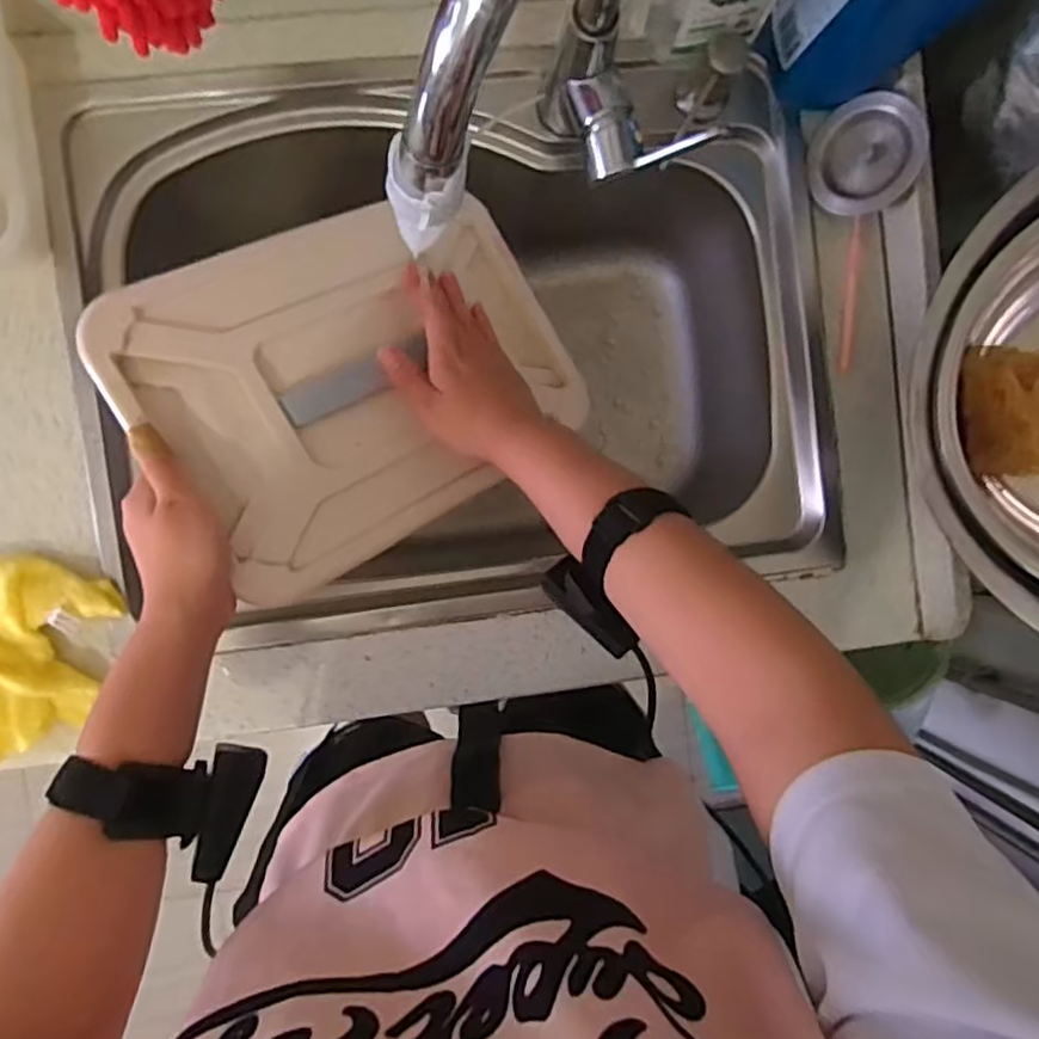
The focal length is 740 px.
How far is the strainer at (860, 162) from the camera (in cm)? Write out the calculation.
Edge pixels: (869, 92), (869, 214)
Physical size ~ 9.3 cm
Apparent size = 214 - 92 = 122 px
Distance = focal length * physical size / apparent size = 740 * 9.3 / 122 = 56.4 cm
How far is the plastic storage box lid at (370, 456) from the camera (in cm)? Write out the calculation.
Edge pixels: (122, 428), (490, 212)
Physical size ~ 29.1 cm
Apparent size = sqrt((490 - 122)**2 + (428 - 212)**2) = 427 px
Distance = focal length * physical size / apparent size = 740 * 29.1 / 427 = 50.4 cm
